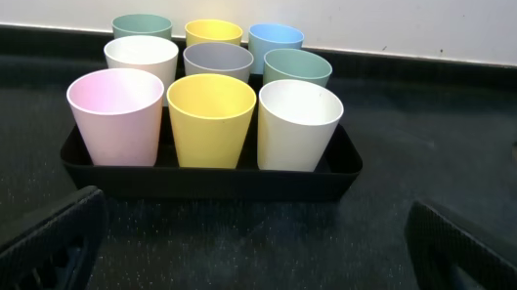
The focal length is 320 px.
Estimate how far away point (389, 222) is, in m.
0.287
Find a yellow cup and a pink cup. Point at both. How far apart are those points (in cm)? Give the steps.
Yellow cup: pixel (212, 100), depth ≈ 29.4 cm
Pink cup: pixel (114, 95), depth ≈ 28.9 cm
Gap across the image ≈ 8.9 cm
Depth gap = 29.4 − 28.9 = 0.5 cm
Total distance = √(gap across the image² + depth gap²) = √(8.9² + 0.5²) = 8.9 cm
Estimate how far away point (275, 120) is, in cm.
25.2
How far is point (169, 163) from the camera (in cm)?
31.9
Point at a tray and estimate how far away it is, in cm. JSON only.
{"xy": [164, 181], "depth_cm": 26.6}
